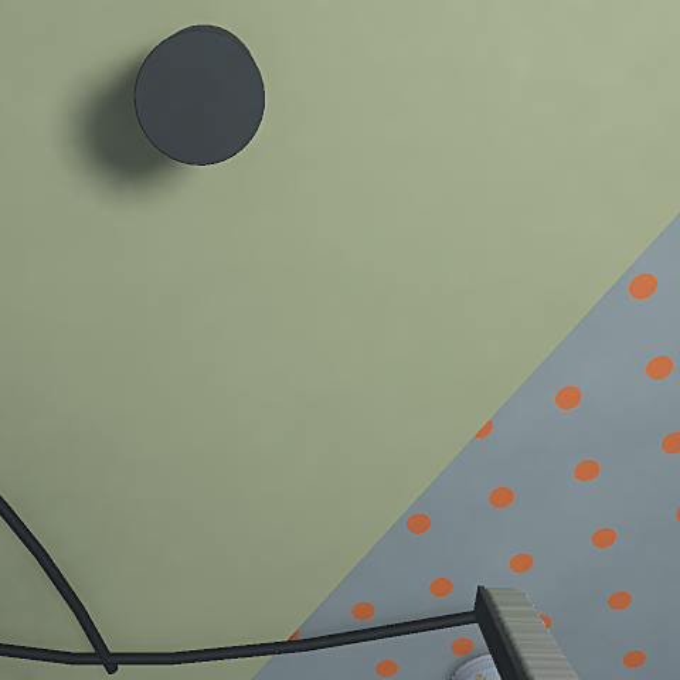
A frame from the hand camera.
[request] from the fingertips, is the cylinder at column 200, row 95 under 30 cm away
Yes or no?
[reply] Yes
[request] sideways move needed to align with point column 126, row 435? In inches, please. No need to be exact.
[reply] Left by 2 in
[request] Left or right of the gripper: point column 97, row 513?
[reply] Left
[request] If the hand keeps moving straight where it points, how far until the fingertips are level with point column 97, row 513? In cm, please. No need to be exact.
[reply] 27 cm
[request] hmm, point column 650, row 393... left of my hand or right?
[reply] Right
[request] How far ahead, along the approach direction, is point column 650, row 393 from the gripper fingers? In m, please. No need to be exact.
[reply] 0.27 m
